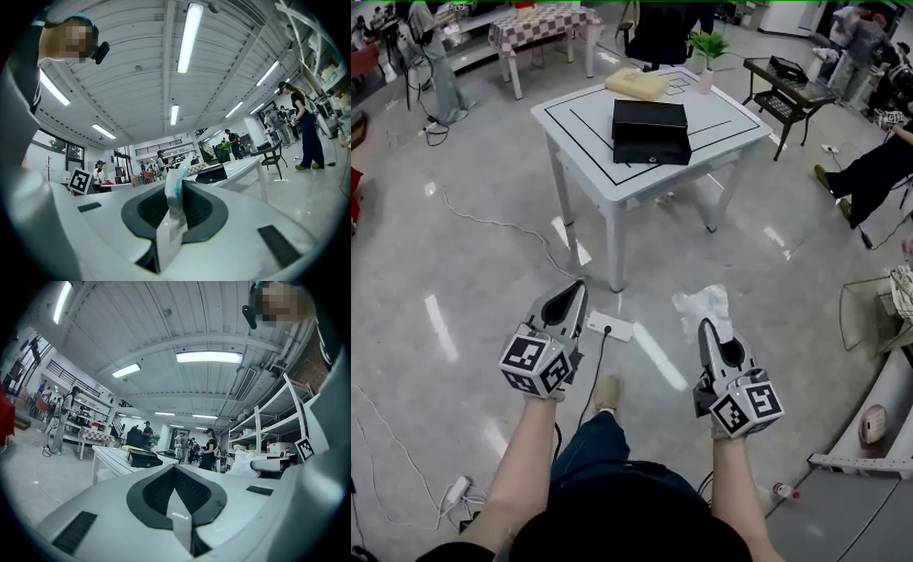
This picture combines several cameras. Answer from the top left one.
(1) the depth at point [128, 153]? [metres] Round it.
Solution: Depth: 5.58 m.
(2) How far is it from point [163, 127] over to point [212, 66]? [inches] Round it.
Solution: It's about 132 in.
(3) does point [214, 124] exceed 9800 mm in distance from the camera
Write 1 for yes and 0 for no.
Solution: 0
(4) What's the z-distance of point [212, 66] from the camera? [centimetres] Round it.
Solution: Around 165 cm.
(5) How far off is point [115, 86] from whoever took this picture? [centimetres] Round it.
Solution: About 153 cm from the camera.
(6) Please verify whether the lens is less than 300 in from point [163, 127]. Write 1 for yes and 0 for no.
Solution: 1
